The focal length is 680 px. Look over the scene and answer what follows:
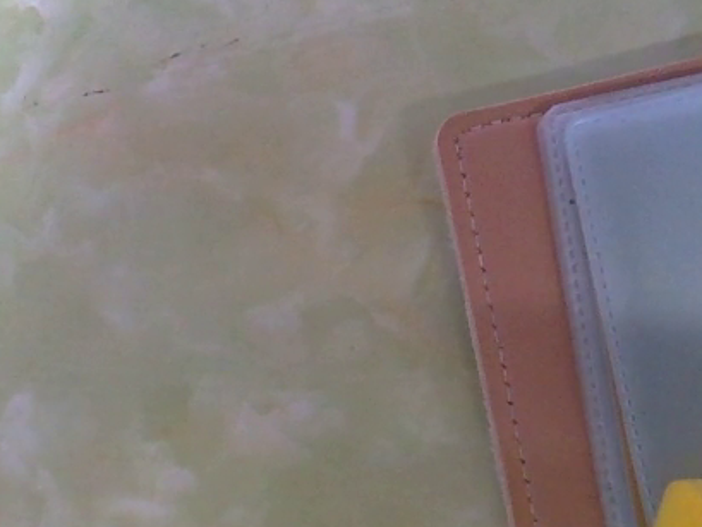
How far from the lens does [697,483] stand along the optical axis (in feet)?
0.290

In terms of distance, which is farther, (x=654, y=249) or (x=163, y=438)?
(x=163, y=438)

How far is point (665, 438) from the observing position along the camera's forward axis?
10.0 cm

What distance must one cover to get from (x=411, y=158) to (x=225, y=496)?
2.60 inches

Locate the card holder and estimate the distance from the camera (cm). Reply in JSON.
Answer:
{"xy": [520, 417], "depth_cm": 10.8}

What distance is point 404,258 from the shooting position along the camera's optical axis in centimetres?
11.4

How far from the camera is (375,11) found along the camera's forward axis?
119 millimetres

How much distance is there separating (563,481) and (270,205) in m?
0.066

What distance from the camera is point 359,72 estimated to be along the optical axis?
0.118 m

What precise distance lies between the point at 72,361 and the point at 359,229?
0.192 ft

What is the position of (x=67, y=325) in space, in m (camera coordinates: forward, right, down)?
(0.123, -0.053, 0.012)

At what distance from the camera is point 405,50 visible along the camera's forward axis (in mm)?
117

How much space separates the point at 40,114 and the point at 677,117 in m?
0.112

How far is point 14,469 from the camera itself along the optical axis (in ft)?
0.400

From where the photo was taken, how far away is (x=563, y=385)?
107mm

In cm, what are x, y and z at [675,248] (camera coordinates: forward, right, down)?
(9.7, 4.6, -0.2)

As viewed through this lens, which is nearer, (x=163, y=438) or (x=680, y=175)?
(x=680, y=175)
